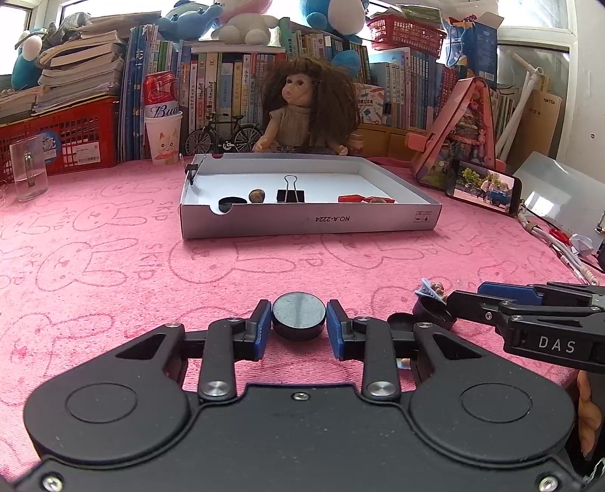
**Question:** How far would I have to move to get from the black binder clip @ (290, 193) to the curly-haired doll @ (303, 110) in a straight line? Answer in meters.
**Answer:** 0.247 m

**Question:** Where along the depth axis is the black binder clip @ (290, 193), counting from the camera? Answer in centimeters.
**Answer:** 34.4 cm

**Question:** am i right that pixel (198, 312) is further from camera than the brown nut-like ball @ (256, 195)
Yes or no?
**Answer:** No

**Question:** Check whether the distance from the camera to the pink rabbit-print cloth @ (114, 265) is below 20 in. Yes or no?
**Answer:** Yes

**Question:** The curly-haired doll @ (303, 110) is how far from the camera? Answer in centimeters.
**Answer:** 50.1 cm

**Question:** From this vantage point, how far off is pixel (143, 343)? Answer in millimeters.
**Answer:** 80 mm

